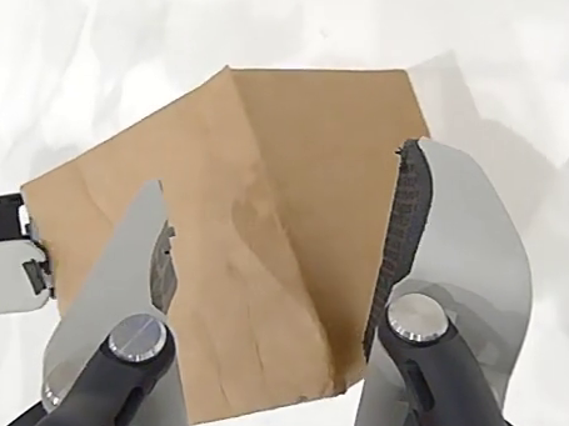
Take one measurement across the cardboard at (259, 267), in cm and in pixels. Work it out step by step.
Physical span ≈ 7.1 cm
Edges: (201, 86), (302, 400)
Span in the image = sqrt((302 - 201)^2 + (400 - 86)^2) = 330 px
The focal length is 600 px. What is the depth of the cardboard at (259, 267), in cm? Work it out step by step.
Depth = focal length * physical span / span in the image = 600 * 7.1 / 330 = 12.9 cm
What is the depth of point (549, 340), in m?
0.177
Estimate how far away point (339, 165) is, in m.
0.140
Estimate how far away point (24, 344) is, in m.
0.481
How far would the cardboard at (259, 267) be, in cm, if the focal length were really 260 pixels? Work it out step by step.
Depth = focal length * physical span / span in the image = 260 * 7.1 / 330 = 5.6 cm
